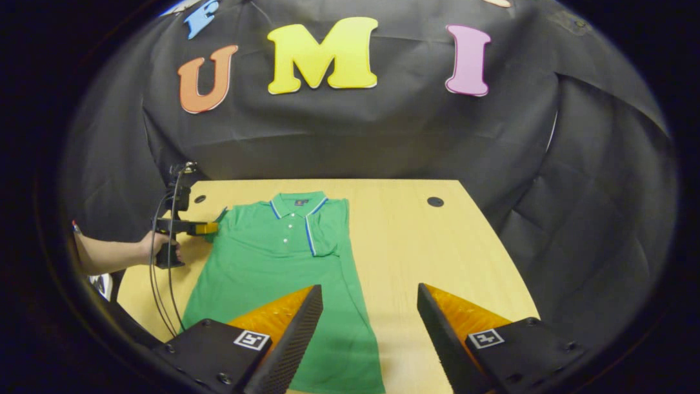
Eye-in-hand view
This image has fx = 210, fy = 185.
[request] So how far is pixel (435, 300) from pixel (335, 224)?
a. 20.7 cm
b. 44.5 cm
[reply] b
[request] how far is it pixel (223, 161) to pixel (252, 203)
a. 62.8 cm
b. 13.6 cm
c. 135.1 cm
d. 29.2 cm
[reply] d
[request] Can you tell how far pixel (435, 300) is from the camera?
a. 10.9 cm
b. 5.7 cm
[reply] a
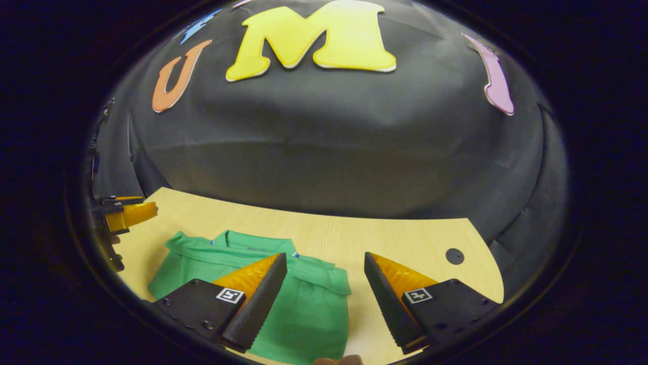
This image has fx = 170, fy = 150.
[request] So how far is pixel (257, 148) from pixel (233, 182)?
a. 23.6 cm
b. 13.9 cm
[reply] b
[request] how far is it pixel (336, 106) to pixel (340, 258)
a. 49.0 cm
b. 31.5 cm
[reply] b
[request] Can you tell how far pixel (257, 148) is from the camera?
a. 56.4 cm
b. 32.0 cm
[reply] b
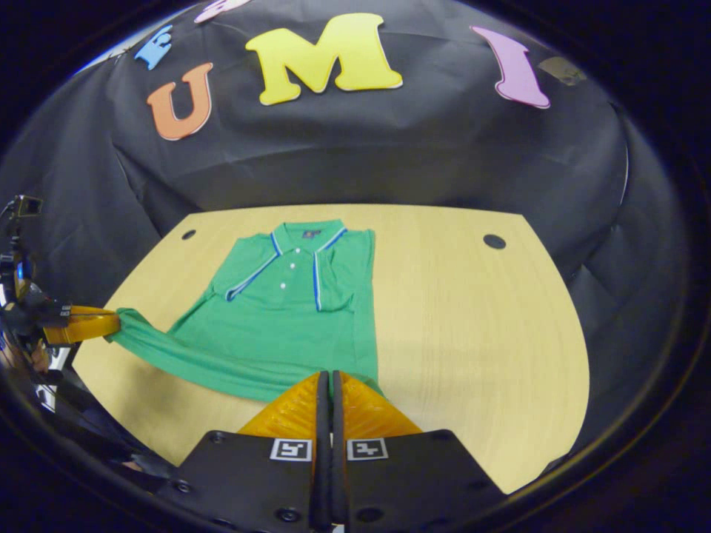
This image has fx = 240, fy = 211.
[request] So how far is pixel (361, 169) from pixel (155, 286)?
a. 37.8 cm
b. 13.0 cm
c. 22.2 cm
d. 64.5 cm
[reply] d
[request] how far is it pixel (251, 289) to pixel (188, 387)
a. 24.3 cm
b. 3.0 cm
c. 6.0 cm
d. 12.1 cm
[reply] a
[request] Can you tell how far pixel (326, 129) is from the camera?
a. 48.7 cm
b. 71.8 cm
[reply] a
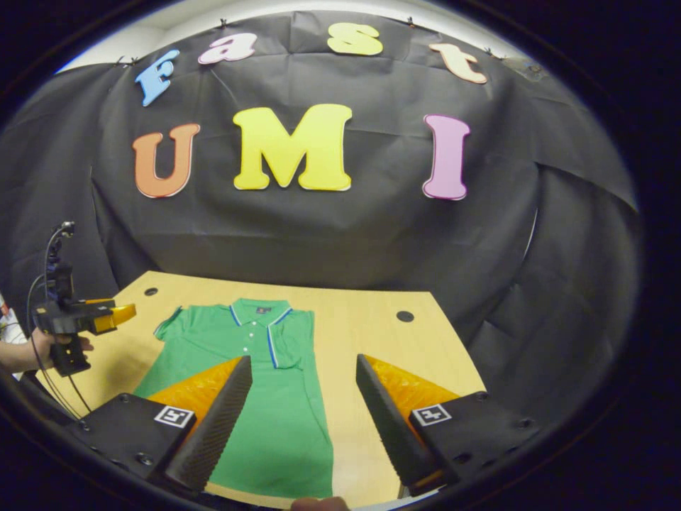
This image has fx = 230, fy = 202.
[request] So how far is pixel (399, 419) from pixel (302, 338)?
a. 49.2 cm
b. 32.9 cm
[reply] a
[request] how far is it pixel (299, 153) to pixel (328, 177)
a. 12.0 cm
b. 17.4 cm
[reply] a
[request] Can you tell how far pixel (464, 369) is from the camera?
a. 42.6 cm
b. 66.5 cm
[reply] a
